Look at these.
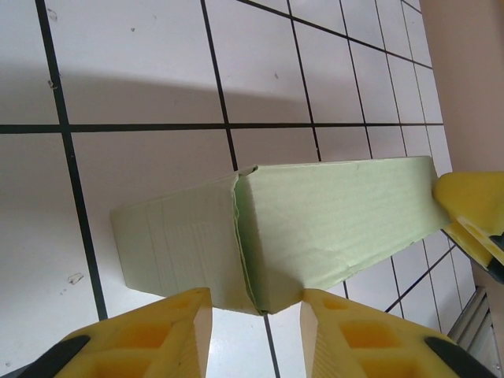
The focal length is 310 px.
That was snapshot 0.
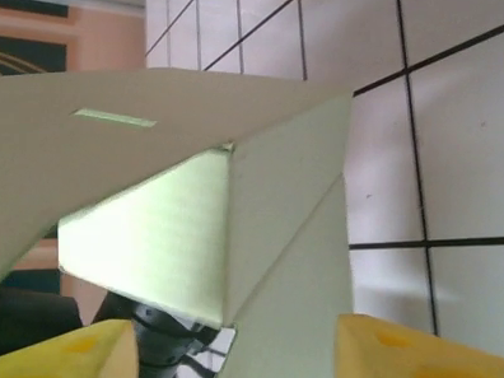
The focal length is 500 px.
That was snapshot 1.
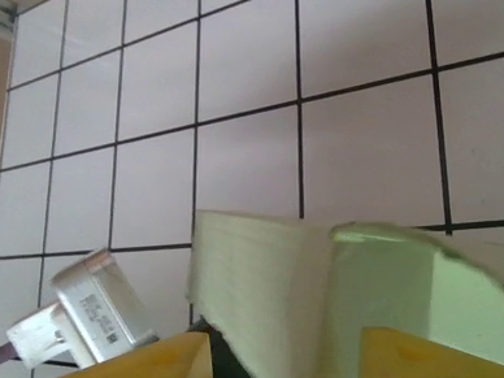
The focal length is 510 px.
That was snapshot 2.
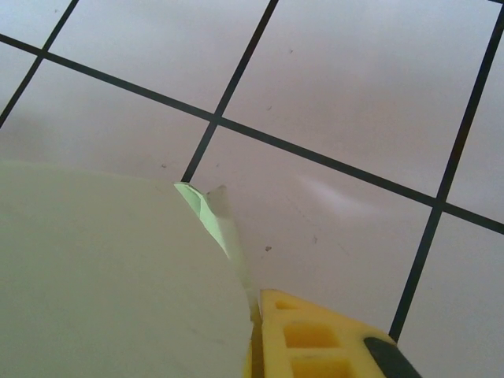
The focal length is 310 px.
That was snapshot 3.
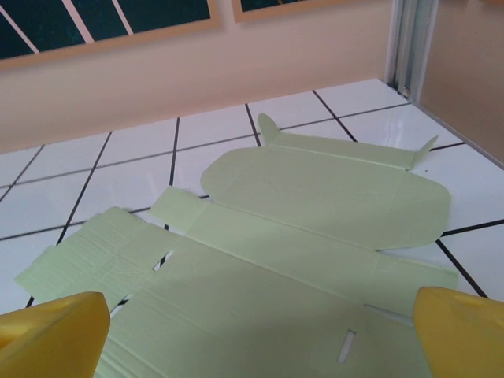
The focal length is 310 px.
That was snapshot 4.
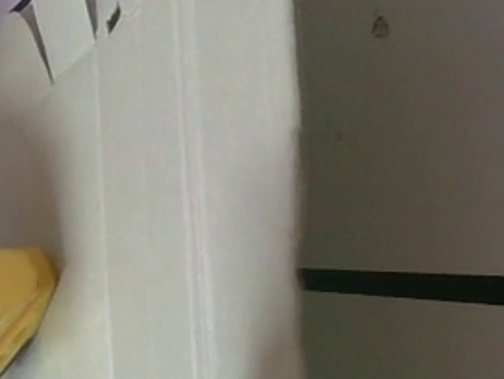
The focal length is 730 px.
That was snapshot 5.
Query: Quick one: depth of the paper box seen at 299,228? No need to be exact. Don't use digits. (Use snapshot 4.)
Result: twenty-five centimetres
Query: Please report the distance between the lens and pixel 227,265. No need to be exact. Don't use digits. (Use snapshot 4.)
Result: twenty-three centimetres
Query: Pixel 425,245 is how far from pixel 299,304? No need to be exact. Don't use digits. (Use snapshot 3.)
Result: seven centimetres
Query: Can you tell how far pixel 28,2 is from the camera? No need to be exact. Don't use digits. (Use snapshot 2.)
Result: sixty-four centimetres
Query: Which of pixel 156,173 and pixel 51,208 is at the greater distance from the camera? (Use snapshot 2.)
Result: pixel 51,208
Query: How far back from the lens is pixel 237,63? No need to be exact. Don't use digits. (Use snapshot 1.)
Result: forty-nine centimetres
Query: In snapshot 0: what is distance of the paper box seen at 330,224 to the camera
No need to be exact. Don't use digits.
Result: ten centimetres
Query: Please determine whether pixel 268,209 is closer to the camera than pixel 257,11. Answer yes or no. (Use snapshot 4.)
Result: yes
